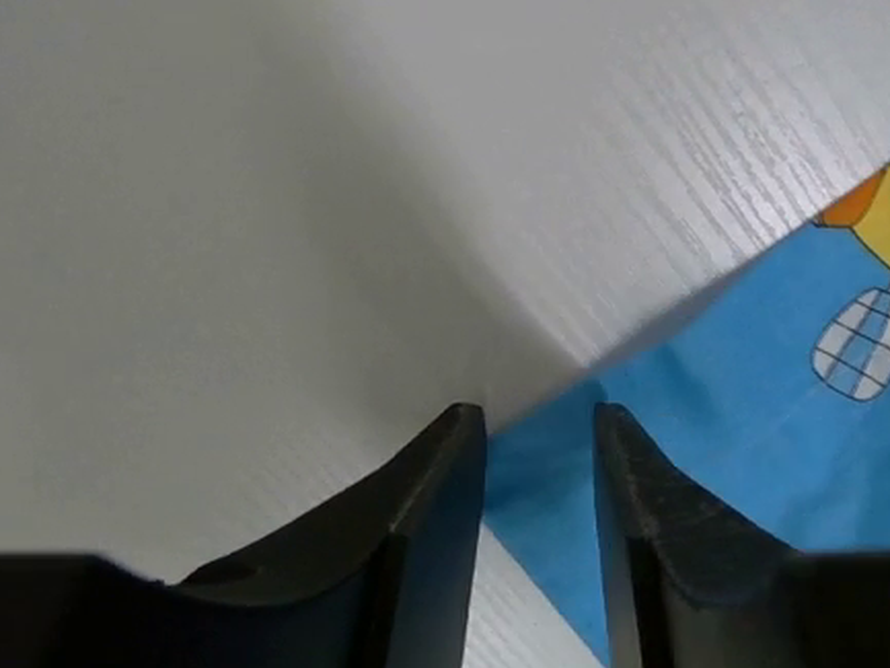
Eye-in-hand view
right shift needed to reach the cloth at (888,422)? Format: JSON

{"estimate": true}

